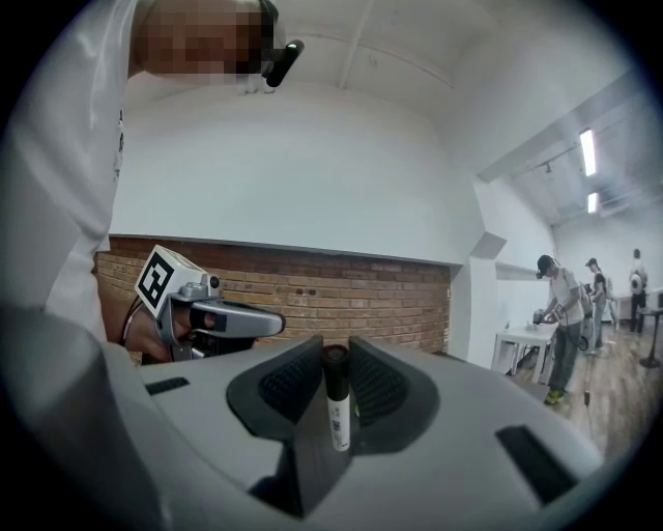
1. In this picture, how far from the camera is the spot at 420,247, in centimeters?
Somewhere near 90.4 centimeters.
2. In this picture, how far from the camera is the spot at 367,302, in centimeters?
Somewhere near 92.8 centimeters.
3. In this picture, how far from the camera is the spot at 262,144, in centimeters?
Somewhere near 81.1 centimeters.
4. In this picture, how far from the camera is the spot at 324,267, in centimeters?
Somewhere near 91.2 centimeters.
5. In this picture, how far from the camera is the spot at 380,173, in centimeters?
Somewhere near 93.4 centimeters.
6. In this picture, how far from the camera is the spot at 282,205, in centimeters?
Somewhere near 77.5 centimeters.
